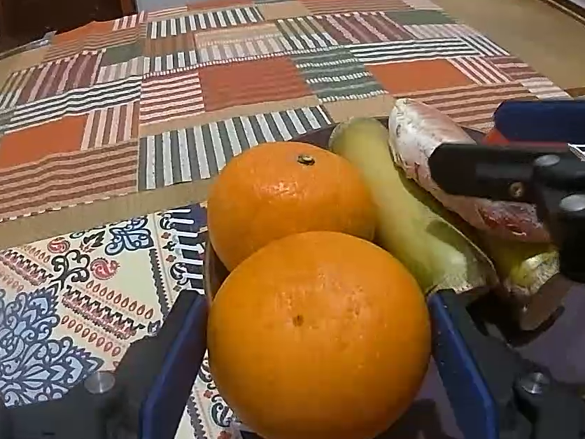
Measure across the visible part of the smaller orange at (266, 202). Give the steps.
Physical size ~ 6.1 cm
Edge pixels: (207, 215), (364, 181)
Size in the image = sqrt((364 - 207)**2 + (215 - 181)**2) = 161 px
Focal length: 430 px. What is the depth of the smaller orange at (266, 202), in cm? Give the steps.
Distance = focal length * physical size / size in the image = 430 * 6.1 / 161 = 16.3 cm
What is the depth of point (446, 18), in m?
1.046
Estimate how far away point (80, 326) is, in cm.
17.4
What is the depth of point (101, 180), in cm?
53.6
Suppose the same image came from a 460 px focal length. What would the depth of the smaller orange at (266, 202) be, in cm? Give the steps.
Distance = focal length * physical size / size in the image = 460 * 6.1 / 161 = 17.4 cm
